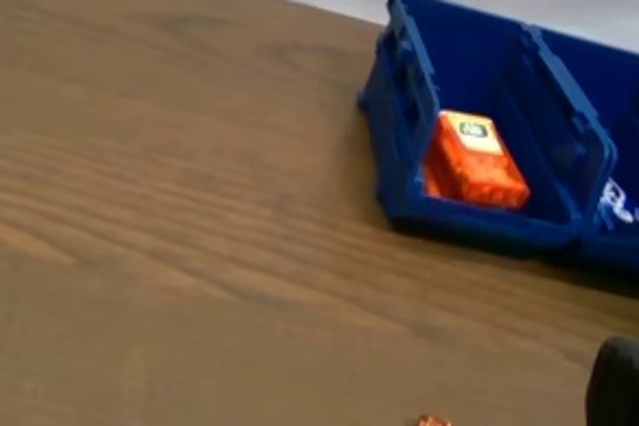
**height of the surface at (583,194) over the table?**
about 52 millimeters

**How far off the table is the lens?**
about 244 millimeters

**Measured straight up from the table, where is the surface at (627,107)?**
about 46 millimeters

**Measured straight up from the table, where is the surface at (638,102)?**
about 54 millimeters

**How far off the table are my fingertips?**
about 163 millimeters

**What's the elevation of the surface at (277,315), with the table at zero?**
about 0 millimeters

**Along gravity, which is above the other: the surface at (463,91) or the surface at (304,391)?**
the surface at (463,91)

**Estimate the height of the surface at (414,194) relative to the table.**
about 33 millimeters

